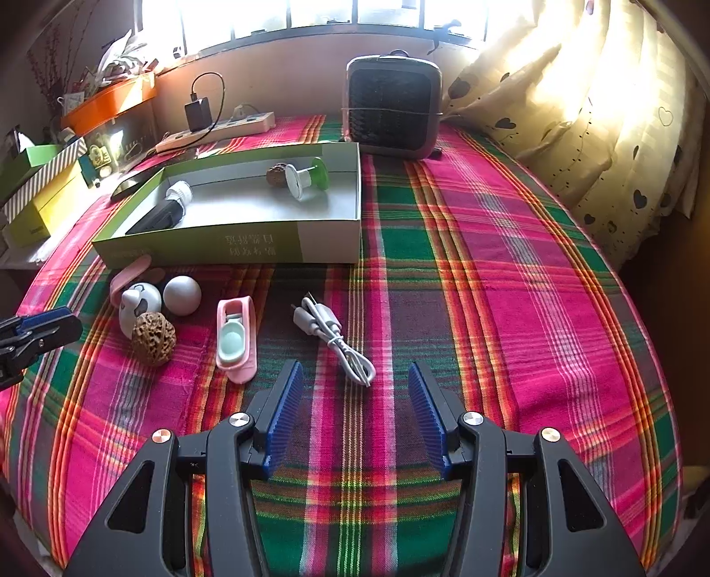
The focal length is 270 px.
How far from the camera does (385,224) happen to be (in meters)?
0.213

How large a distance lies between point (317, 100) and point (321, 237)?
1.671 ft

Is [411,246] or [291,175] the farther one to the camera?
[291,175]

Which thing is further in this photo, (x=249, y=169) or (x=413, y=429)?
(x=249, y=169)

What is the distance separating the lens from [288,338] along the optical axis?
0.148 meters

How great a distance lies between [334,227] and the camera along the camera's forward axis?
156 millimetres

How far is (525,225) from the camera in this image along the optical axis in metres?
0.226

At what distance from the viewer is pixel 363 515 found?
8.9 cm

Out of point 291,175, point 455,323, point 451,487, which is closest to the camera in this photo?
point 451,487

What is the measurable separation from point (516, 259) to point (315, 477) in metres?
0.206

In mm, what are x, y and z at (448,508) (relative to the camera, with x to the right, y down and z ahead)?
(42, 93, 88)

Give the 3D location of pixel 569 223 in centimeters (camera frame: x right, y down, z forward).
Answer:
(25.6, -8.8, 24.0)

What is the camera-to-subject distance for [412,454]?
10.8cm

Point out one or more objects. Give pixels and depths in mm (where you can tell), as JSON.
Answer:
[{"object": "green box", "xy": [329, 240], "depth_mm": 163}, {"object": "white cable", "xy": [333, 337]}]

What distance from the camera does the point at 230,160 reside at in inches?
10.01

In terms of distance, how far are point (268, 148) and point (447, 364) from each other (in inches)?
10.32

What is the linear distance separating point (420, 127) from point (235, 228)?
0.237 metres

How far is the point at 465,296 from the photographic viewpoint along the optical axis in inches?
6.56
